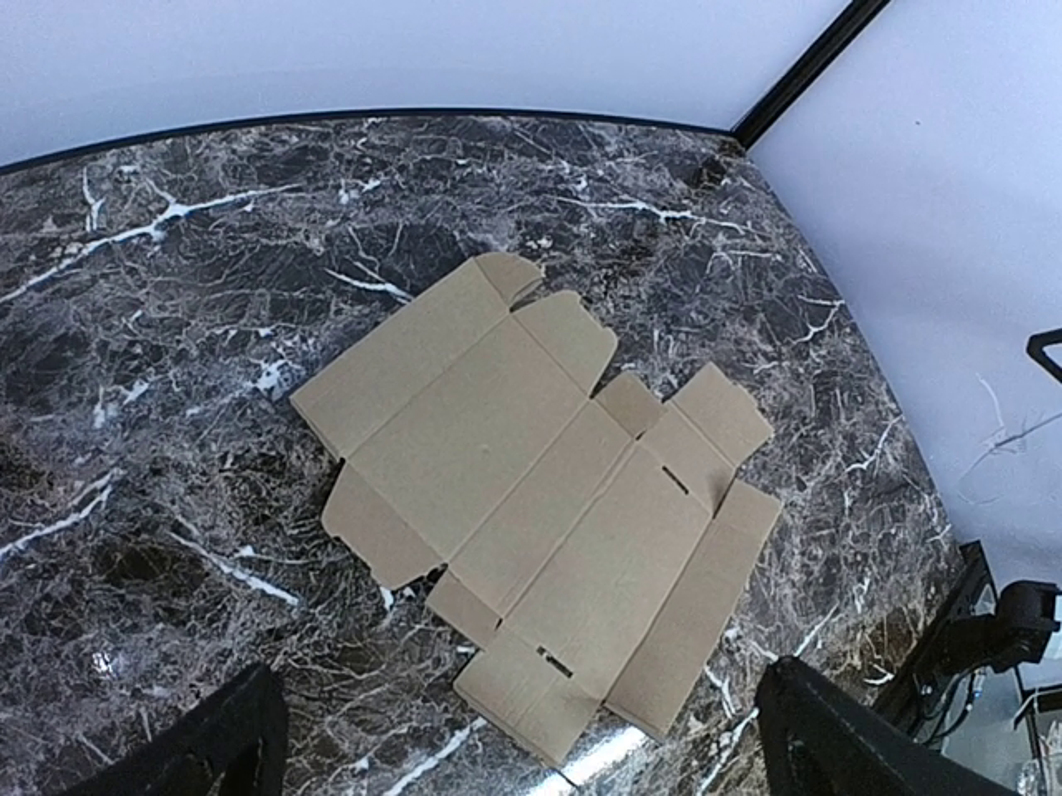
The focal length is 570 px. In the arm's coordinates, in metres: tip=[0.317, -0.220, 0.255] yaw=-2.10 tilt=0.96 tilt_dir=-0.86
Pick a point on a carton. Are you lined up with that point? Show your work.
Carton: pixel (591, 526)
Going straight down, the gripper lands at: (352, 675)
Gap right in the image ≈ 0.159 m
Gap up in the image ≈ 0.105 m
Image right, in the arm's axes = (cos(yaw), sin(yaw)) = (cos(-2.10), sin(-2.10)) = (-0.505, -0.863)
Image up, in the arm's axes = (-sin(yaw), cos(yaw)) = (0.863, -0.505)
Move = gap right × image right + gap up × image up = 0.159 × (-0.505, -0.863) + 0.105 × (0.863, -0.505) = (0.010, -0.190) m
New position = tip + move = (0.317, -0.220) + (0.010, -0.190) = (0.327, -0.410) m
Distance to move = √(0.010² + (-0.190)²) = 0.190 m
Lined up (within 0.02 m)? 0.190 ≥ 0.02, so no
